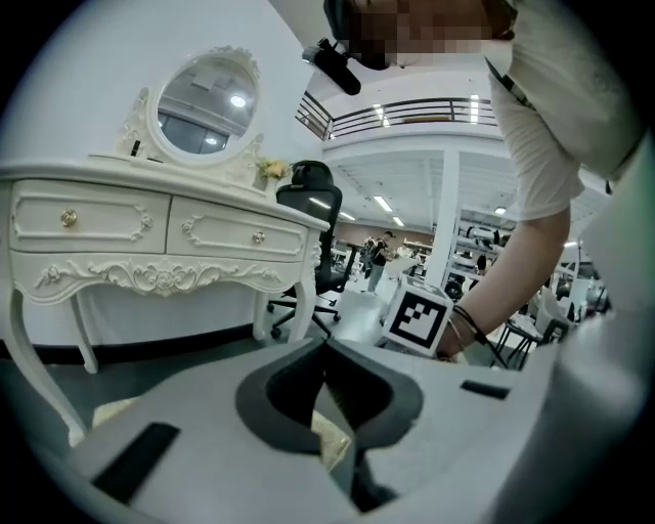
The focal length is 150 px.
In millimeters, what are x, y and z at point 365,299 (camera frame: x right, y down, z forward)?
(629, 602, 2373)

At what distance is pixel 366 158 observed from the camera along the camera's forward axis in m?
2.52

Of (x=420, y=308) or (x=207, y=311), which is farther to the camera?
(x=207, y=311)

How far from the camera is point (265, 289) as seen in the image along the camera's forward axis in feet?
1.41

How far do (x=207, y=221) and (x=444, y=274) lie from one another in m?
2.36

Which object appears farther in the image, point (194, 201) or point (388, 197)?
point (388, 197)

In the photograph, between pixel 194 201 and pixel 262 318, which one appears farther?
pixel 262 318

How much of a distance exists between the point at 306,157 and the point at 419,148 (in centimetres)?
208.6

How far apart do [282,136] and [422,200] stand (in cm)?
443.7

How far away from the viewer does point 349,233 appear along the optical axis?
5.57m

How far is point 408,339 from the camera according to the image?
0.477 ft

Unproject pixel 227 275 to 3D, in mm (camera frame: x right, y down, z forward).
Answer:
(-244, 35, 345)

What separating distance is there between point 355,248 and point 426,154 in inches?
86.81

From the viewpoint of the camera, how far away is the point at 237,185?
53.8 cm

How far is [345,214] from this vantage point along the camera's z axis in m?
5.14

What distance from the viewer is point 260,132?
621 mm

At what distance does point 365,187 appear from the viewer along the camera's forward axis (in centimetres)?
422.5
